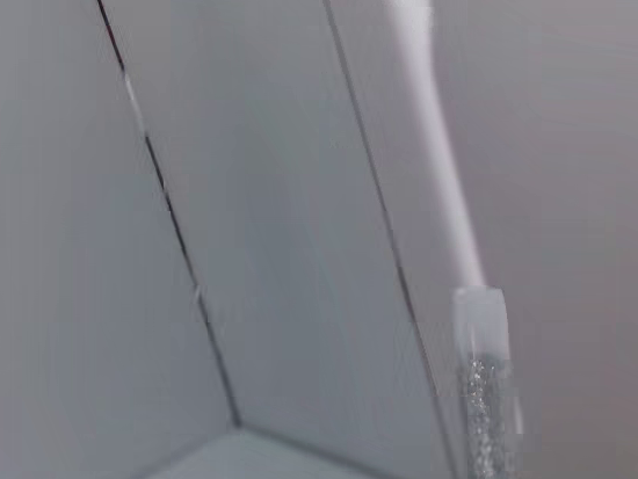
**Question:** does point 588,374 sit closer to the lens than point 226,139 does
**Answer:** yes

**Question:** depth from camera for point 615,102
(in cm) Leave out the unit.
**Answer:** 39.3

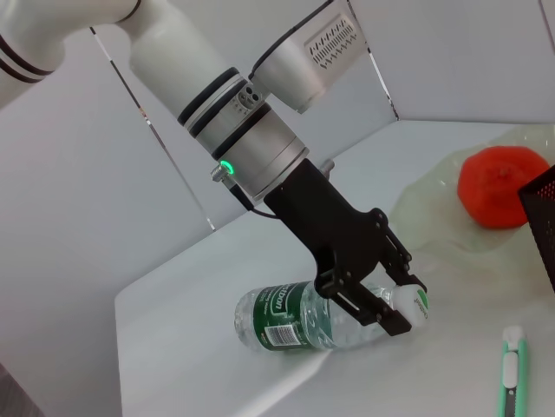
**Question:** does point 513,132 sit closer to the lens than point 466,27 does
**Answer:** yes

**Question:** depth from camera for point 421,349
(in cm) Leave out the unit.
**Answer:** 41.4

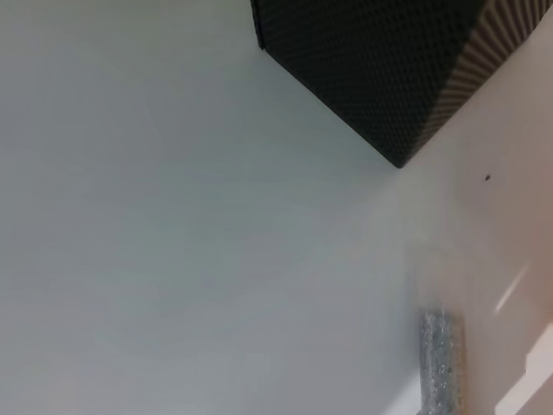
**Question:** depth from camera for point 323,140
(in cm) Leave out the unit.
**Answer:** 21.4

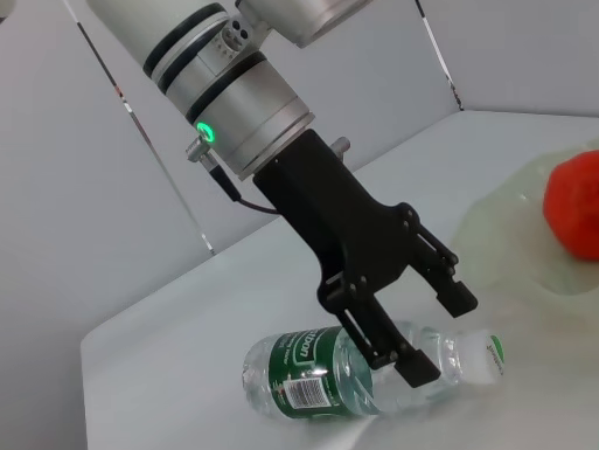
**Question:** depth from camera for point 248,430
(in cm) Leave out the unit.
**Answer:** 53.1

